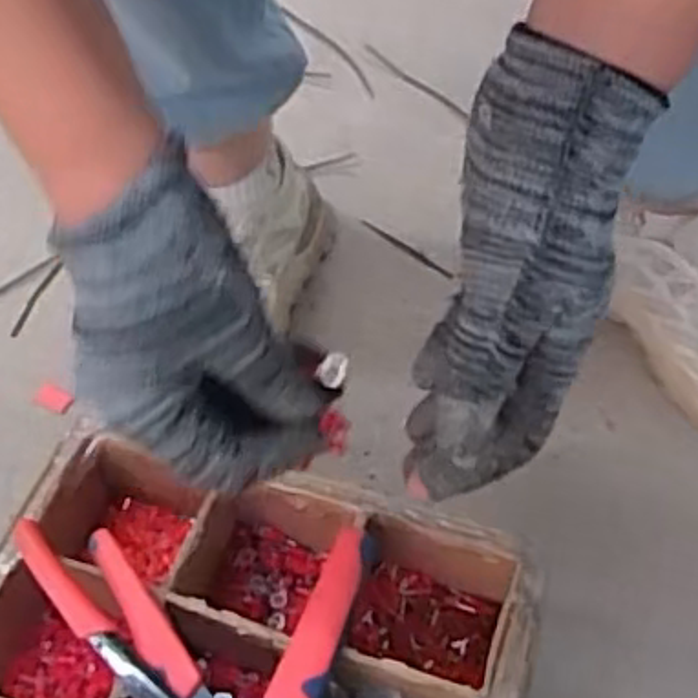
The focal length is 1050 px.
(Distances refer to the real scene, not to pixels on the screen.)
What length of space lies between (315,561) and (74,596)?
149 mm

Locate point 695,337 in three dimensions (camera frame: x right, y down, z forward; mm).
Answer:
(217, -7, 658)

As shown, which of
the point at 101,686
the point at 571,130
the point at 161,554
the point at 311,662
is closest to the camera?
the point at 571,130

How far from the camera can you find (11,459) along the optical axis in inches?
27.35

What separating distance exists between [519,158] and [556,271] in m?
0.036

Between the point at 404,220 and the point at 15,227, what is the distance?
30.2 centimetres

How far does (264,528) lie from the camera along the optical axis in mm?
603

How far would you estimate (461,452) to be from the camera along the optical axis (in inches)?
13.69

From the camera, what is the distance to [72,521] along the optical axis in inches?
22.98

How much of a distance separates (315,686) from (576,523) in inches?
8.96

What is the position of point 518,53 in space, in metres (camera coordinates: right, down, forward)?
(0.053, -0.093, 0.334)

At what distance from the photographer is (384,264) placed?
0.778 metres

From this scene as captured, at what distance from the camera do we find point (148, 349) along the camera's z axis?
34.7 centimetres

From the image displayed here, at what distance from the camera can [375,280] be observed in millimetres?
776

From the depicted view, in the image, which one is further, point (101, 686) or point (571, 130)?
point (101, 686)

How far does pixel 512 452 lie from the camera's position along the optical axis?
377 millimetres

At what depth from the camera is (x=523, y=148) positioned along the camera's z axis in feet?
1.059

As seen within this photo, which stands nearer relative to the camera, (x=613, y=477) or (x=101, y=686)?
(x=101, y=686)

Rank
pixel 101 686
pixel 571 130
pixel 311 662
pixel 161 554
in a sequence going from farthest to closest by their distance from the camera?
1. pixel 161 554
2. pixel 101 686
3. pixel 311 662
4. pixel 571 130

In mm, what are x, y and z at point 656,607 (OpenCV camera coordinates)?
(182, 153, 616)

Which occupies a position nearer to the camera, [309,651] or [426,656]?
[309,651]

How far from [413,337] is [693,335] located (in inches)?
7.65

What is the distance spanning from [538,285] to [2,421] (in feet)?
1.607
